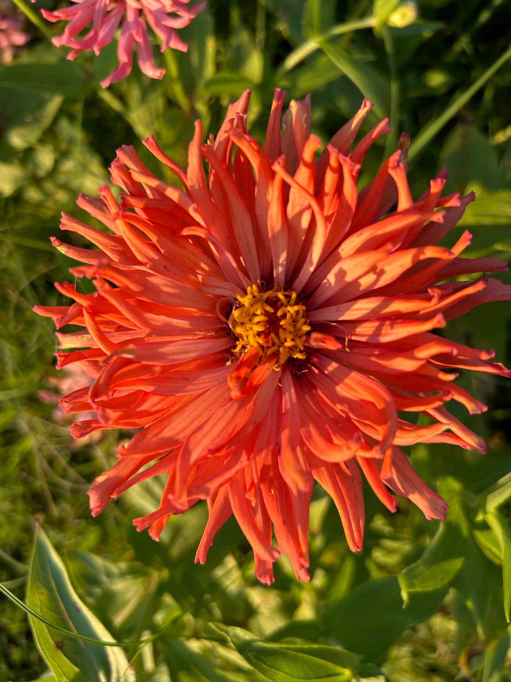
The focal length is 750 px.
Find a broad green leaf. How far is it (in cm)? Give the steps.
Pixel: (440, 547)
Edge pixels: (406, 600), (462, 488)
Span in pixels = sqrt((462 - 406)^2 + (600 - 488)^2) = 125 px
Actual span: about 3.4 cm
Distance = focal length * actual span / span in pixels = 750 * 3.4 / 125 = 20.4 cm
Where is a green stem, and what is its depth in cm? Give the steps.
Pixel: (392, 90)
Edge pixels: (387, 26), (394, 149)
Span in pixels = sqrt((394 - 387)^2 + (149 - 26)^2) = 123 px
Actual span: about 3.8 cm
Distance = focal length * actual span / span in pixels = 750 * 3.8 / 123 = 23.2 cm
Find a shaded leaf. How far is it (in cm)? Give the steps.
Pixel: (362, 78)
Edge pixels: (326, 42), (390, 107)
Span in pixels = sqrt((390 - 326)^2 + (107 - 42)^2) = 91 px
Actual span: about 2.7 cm
Distance = focal length * actual span / span in pixels = 750 * 2.7 / 91 = 22.3 cm
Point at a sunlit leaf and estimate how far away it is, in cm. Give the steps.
Pixel: (378, 615)
Edge pixels: (326, 630), (445, 595)
Span in pixels = sqrt((445 - 326)^2 + (630 - 595)^2) = 124 px
Actual span: about 3.5 cm
Distance = focal length * actual span / span in pixels = 750 * 3.5 / 124 = 21.2 cm
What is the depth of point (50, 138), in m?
0.30
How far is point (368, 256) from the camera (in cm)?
17.5
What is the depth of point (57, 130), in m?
0.29
